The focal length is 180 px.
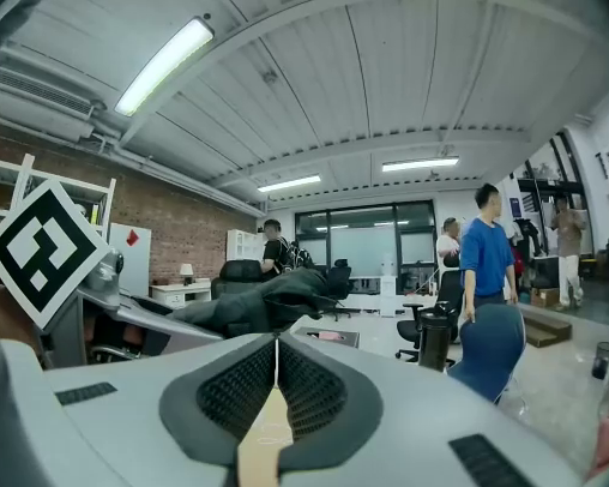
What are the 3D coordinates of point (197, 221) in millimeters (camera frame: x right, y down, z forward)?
(-2187, -465, 3286)

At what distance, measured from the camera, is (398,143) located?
2326mm

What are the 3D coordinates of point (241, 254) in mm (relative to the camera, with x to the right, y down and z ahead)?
(-1440, 264, 3963)

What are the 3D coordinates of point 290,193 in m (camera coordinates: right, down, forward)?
(-0.346, -1.308, 4.633)

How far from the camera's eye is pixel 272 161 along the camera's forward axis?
301.1 centimetres

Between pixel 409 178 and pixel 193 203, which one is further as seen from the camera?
pixel 409 178

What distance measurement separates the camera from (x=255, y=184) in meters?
3.835

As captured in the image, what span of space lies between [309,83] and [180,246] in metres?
3.260

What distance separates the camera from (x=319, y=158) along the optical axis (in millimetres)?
2721

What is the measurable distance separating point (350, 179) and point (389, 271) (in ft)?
7.161

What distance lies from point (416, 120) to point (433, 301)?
3436 mm

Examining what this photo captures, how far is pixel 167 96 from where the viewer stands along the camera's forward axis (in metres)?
1.185

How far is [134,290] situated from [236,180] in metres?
2.596

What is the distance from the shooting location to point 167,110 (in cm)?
157.4

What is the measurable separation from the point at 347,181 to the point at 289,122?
7.102ft

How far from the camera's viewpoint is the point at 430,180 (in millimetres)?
3750

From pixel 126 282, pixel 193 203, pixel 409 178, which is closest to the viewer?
pixel 126 282

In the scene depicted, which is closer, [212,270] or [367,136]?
[367,136]

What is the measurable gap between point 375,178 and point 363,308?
294.5 centimetres

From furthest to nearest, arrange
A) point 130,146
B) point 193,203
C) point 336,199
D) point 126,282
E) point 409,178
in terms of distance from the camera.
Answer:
point 336,199
point 409,178
point 193,203
point 130,146
point 126,282

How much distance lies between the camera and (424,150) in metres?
2.665

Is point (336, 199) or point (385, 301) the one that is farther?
point (336, 199)

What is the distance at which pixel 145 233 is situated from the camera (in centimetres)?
178.6
